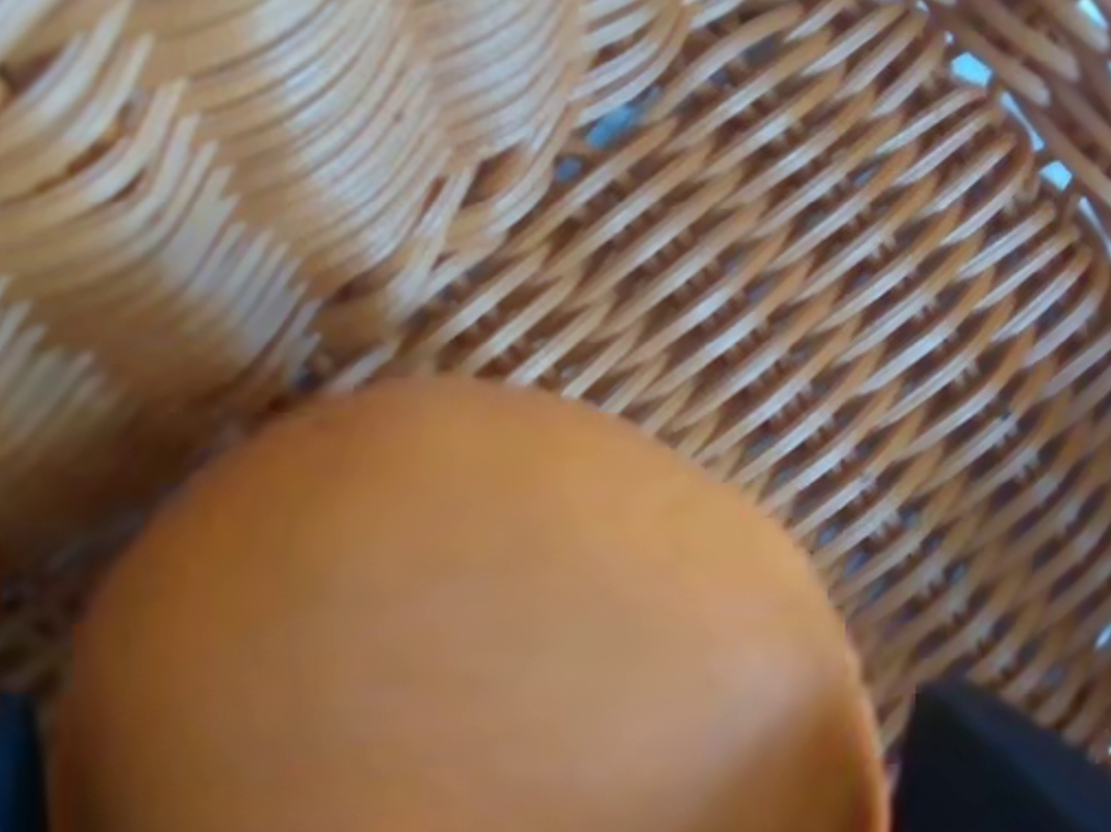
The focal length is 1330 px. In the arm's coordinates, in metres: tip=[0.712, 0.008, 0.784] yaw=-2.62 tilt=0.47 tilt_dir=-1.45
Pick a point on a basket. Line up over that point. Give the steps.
Basket: at (88, 194)
Spot straight below the gripper: (472, 780)
Offset right in the picture ≈ -0.034 m
Offset up in the picture ≈ 0.053 m
Picture right, in the arm's axes = (cos(yaw), sin(yaw)) = (cos(-2.62), sin(-2.62)) = (-0.867, -0.498)
Picture up, in the arm's axes = (-sin(yaw), cos(yaw)) = (0.498, -0.867)
Move = offset right · picture right + offset up · picture up = -0.034 · (-0.867, -0.498) + 0.053 · (0.498, -0.867) = (0.056, -0.029) m
New position = tip + move = (0.712, 0.008) + (0.056, -0.029) = (0.768, -0.021) m
Length of the move = √(0.056² + (-0.029)²) = 0.063 m
Lined up already (within 0.02 m)? 0.063 ≥ 0.02, so no
